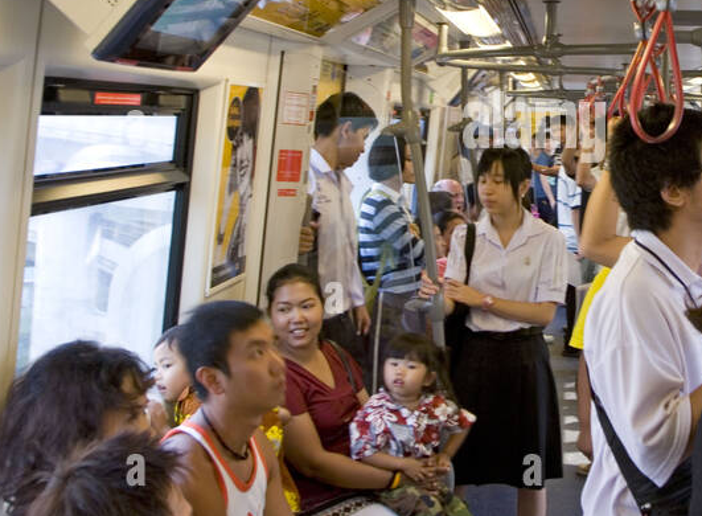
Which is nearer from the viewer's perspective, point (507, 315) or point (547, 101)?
point (507, 315)

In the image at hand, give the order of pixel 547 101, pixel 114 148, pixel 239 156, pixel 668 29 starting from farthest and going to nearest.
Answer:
1. pixel 547 101
2. pixel 239 156
3. pixel 114 148
4. pixel 668 29

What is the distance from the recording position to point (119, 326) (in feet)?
14.8

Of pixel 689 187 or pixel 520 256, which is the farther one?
pixel 520 256

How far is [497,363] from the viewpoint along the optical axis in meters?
4.57

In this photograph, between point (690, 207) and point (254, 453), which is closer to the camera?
point (690, 207)

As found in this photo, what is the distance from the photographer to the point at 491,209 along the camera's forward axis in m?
4.66

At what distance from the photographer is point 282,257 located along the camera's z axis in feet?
19.8

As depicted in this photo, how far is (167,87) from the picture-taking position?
442 centimetres

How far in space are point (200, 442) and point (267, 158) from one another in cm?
296

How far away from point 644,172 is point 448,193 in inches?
223

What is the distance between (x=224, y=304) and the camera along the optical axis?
319 centimetres

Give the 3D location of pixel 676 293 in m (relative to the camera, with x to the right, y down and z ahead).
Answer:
(0.84, 0.09, 2.37)

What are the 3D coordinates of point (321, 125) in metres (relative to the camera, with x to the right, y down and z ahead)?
(-0.17, -0.86, 6.22)

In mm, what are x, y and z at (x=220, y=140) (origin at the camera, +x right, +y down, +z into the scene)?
(-621, -585, 4857)

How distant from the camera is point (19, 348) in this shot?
336cm

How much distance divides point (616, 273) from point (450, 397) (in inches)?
71.5

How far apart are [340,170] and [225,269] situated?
1465mm

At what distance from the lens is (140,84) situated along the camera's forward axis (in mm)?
4024

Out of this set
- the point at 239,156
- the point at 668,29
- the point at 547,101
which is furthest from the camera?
the point at 547,101

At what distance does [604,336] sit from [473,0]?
2833 mm

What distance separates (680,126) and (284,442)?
6.82 ft

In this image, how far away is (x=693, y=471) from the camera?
203 cm
